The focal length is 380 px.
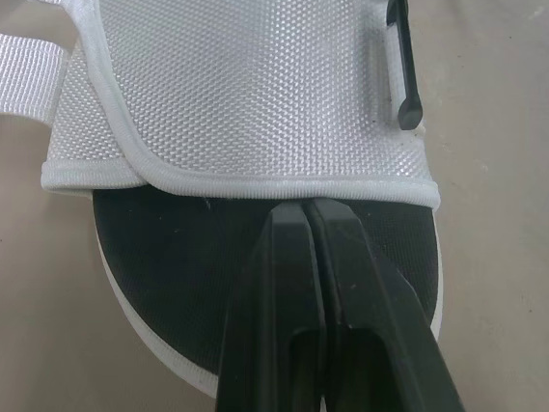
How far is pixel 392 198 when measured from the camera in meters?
0.097

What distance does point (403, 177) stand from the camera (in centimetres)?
9.7

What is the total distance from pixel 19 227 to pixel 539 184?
19.2 cm

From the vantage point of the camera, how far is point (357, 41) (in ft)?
0.346

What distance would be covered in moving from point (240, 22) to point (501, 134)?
0.367ft

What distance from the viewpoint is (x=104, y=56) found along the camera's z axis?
115 millimetres

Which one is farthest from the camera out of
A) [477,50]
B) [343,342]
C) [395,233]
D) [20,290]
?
[477,50]

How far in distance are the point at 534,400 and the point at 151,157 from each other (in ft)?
0.393

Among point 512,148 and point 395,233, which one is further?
point 512,148

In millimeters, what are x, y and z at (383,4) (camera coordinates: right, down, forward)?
(32, -59, 108)

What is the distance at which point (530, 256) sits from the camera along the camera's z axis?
0.406 feet

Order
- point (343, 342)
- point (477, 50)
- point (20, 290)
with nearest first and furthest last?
1. point (343, 342)
2. point (20, 290)
3. point (477, 50)

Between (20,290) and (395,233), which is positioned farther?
(20,290)

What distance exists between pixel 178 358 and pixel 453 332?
0.258ft

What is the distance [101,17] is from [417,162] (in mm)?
107

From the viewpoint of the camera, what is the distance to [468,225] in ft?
0.430

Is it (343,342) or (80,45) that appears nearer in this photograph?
(343,342)

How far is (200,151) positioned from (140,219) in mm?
26

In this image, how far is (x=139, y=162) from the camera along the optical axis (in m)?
0.100

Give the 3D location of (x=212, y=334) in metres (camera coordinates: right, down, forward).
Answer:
(-0.015, 0.031, 0.091)

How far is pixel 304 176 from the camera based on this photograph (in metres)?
0.094

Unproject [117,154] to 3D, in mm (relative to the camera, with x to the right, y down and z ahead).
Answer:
(-44, -14, 105)

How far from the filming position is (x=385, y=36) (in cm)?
10.5
